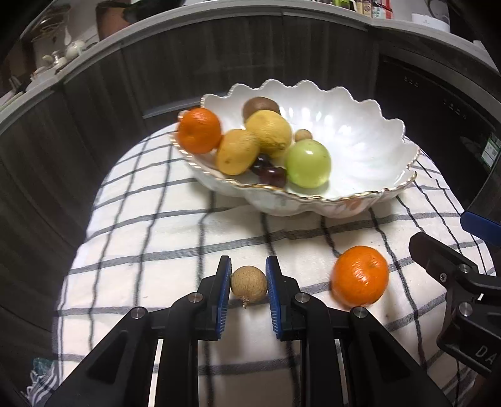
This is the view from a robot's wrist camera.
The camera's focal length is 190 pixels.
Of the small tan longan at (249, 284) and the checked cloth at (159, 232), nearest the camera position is the small tan longan.
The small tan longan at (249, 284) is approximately 2.1 cm in width.
